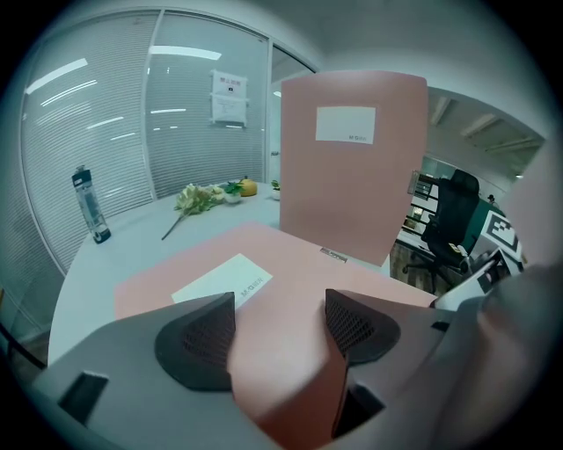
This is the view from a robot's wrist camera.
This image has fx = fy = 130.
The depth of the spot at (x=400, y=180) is 14.9 centimetres.
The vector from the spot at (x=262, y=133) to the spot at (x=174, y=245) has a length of 142.2 centimetres.
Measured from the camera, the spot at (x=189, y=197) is 42.0 centimetres away.
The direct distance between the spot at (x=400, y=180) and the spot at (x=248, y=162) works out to 136.9 centimetres.
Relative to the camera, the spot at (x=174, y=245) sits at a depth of 26.4 centimetres.
